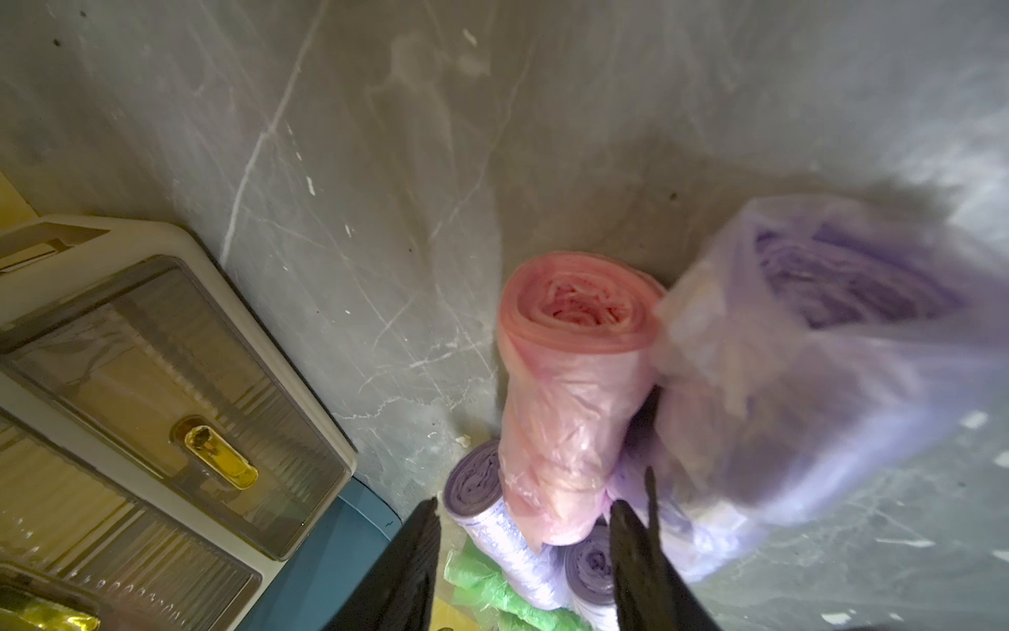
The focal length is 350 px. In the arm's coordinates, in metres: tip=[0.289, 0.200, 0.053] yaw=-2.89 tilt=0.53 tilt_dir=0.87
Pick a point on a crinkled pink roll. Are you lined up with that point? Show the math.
Crinkled pink roll: at (600, 292)
Spot straight below the gripper: (531, 485)
Offset right in the image ≈ 0.005 m
Offset up in the image ≈ 0.053 m
Image right, in the arm's axes = (cos(yaw), sin(yaw)) = (cos(-2.89), sin(-2.89)) = (-0.969, -0.249)
Image up, in the arm's axes = (-sin(yaw), cos(yaw)) = (0.249, -0.969)
Move = offset right * image right + offset up * image up = 0.005 * (-0.969, -0.249) + 0.053 * (0.249, -0.969) = (0.008, -0.053) m
Goal = tip + move = (0.289, 0.200) + (0.008, -0.053) = (0.297, 0.147) m
Length of the move = sqrt(0.008^2 + (-0.053)^2) = 0.054 m
Lined up (within 0.02 m)? 0.054 >= 0.02, so no
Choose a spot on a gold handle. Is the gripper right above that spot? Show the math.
Gold handle: at (208, 445)
Spot straight below the gripper: (531, 485)
Offset right in the image ≈ -0.175 m
Offset up in the image ≈ -0.076 m, after correcting for the viewing angle (in raw pixels, the point is above the landing spot)
Image right, in the arm's axes = (cos(yaw), sin(yaw)) = (cos(-2.89), sin(-2.89)) = (-0.969, -0.249)
Image up, in the arm's axes = (-sin(yaw), cos(yaw)) = (0.249, -0.969)
Move = offset right * image right + offset up * image up = -0.175 * (-0.969, -0.249) + (-0.076) * (0.249, -0.969) = (0.151, 0.117) m
Goal = tip + move = (0.289, 0.200) + (0.151, 0.117) = (0.440, 0.317) m
Length of the move = sqrt(0.151^2 + 0.117^2) = 0.191 m
Lined up (within 0.02 m)? 0.191 >= 0.02, so no
